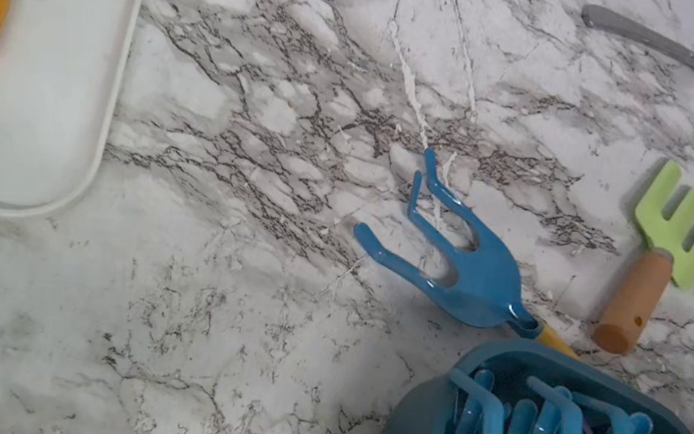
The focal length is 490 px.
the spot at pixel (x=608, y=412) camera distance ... 0.208 m
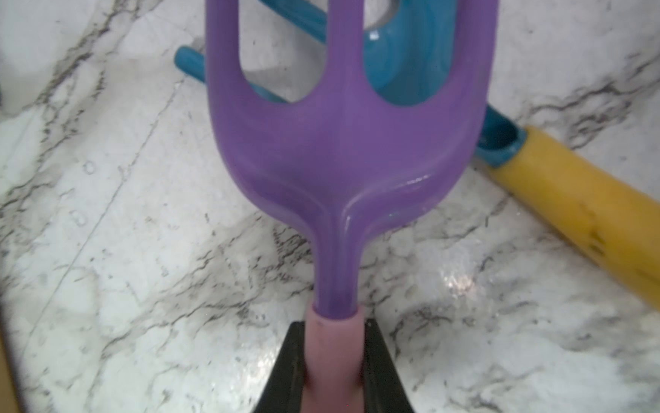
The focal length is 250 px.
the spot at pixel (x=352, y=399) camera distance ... 0.078 m
